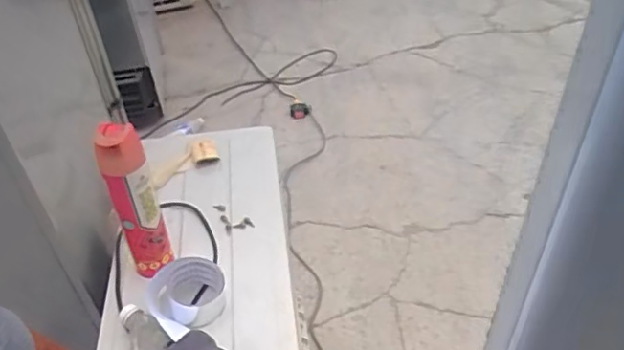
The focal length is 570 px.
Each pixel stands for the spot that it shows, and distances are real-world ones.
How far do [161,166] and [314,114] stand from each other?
1.494 m

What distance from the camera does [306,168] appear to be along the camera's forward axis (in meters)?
2.234

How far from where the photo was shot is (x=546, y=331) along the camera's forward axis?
0.800ft

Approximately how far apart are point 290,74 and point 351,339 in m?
1.515

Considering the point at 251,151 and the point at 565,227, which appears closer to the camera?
the point at 565,227

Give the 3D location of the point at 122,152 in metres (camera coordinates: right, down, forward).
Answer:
(-0.265, -0.031, 0.796)

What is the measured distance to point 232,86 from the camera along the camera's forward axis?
2.876 metres

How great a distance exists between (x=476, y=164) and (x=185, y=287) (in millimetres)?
1732

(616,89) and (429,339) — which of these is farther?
(429,339)

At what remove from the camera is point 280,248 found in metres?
1.008

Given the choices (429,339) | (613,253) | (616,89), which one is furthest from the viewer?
(429,339)

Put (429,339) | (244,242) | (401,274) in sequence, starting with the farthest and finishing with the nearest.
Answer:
(401,274)
(429,339)
(244,242)

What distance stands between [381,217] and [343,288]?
42.1 centimetres

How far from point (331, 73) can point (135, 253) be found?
206.6cm

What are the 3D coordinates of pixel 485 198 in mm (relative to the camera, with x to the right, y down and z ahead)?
(647, 87, 2124)

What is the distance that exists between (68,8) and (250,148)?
1.639ft

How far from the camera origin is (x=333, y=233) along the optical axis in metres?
1.988

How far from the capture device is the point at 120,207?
0.861 meters

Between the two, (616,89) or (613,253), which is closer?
(616,89)

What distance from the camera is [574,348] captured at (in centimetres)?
24.1

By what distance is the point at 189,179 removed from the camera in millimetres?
1189

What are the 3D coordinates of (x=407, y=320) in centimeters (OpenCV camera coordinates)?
(28.6, 43.8, 171.1)

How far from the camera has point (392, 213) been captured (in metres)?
2.146
